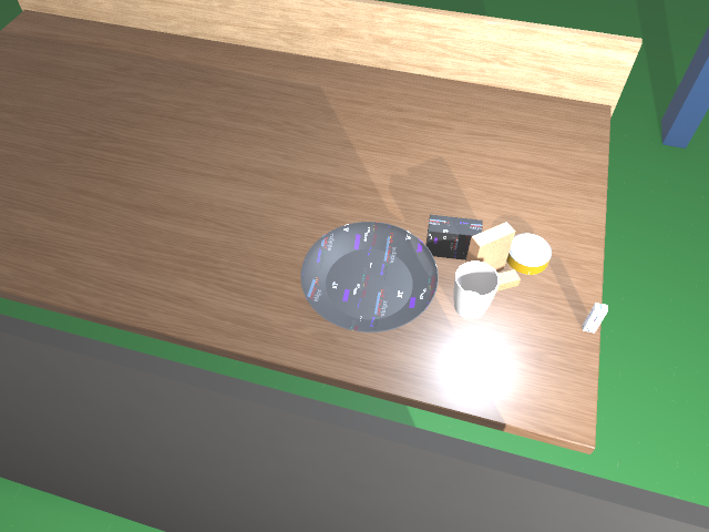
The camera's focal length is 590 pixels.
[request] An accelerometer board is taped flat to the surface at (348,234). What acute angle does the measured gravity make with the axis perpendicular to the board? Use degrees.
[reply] 36 degrees
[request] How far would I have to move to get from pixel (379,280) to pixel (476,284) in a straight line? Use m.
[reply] 0.19 metres
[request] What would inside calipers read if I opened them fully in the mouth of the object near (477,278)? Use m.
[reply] 0.07 metres
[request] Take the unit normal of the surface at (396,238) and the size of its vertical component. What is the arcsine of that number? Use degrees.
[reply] 56 degrees
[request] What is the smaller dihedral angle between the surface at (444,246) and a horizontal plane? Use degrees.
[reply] 90 degrees
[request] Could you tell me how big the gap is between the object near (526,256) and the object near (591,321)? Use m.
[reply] 0.13 metres
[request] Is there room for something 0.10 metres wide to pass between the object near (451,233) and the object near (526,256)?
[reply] no
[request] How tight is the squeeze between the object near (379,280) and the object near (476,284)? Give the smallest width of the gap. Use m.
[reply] 0.03 metres
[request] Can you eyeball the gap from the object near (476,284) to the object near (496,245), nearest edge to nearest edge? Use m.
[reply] 0.01 metres
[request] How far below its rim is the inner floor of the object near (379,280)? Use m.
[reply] 0.03 metres
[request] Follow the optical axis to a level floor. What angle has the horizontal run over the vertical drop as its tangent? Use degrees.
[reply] 37 degrees
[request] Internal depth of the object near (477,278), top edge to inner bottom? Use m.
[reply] 0.08 metres
